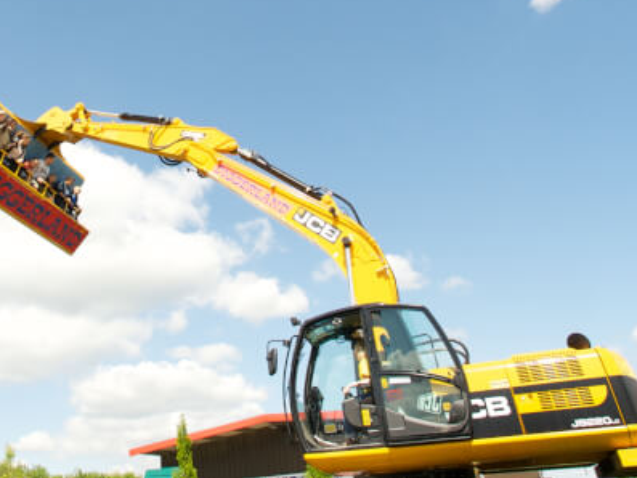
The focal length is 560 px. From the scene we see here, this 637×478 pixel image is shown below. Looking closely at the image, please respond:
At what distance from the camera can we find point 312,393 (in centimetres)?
734

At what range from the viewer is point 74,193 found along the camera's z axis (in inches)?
433

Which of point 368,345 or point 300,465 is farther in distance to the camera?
point 300,465

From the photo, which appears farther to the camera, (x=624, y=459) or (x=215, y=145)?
(x=215, y=145)

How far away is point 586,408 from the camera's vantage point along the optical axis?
247 inches

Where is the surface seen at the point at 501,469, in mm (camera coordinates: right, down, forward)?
(2354, 2998, 7314)

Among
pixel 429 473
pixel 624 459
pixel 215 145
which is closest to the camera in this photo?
pixel 624 459

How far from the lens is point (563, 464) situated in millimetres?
7344

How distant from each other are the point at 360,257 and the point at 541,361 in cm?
332

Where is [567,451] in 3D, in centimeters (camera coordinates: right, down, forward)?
(281, 243, 649)

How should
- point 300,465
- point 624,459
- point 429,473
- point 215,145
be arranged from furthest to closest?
point 300,465
point 215,145
point 429,473
point 624,459

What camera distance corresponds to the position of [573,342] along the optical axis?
7169mm

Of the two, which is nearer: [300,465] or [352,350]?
[352,350]

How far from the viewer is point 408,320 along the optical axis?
717cm

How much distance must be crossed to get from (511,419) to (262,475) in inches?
771

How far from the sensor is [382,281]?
8.89m

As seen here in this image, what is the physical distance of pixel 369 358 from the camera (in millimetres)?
6656

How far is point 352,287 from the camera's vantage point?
349 inches

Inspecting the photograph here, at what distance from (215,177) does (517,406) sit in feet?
22.6

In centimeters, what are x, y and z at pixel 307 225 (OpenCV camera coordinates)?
(-21, -22, 955)

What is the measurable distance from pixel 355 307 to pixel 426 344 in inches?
38.7

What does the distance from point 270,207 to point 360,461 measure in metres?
4.93

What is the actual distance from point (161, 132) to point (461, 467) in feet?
27.7
